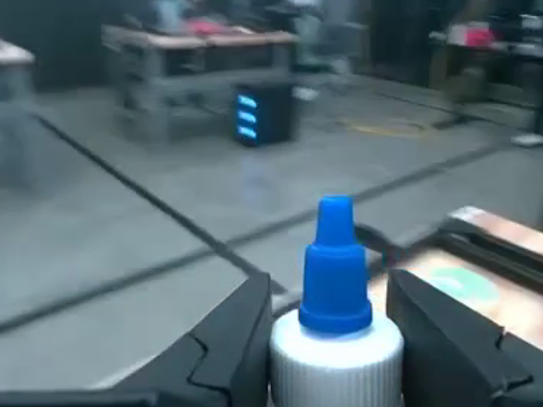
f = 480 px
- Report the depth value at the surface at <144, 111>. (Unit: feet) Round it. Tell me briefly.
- Close to 13 ft.
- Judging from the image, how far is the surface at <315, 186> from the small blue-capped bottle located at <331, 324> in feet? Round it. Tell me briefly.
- roughly 11 ft
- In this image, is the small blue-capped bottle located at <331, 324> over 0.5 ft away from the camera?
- no
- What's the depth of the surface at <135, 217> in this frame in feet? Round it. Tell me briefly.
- Its depth is about 9 ft.
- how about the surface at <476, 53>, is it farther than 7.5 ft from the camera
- yes
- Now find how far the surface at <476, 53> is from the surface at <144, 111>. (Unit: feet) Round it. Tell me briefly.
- 11 ft
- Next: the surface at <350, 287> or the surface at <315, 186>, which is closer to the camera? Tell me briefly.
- The surface at <350, 287> is closest.
